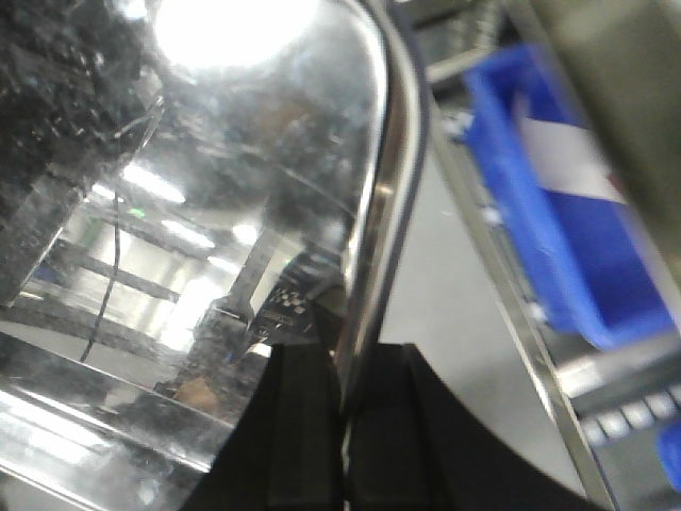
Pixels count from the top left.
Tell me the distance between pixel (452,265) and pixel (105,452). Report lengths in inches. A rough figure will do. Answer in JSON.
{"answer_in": 37}

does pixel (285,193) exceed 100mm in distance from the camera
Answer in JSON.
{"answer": true}

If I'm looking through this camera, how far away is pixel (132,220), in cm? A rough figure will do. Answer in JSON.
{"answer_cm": 19}

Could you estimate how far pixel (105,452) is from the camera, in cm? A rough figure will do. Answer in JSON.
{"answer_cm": 23}

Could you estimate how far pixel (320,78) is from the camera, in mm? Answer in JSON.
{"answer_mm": 146}

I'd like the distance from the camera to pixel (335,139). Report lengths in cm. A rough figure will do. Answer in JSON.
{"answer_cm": 15}

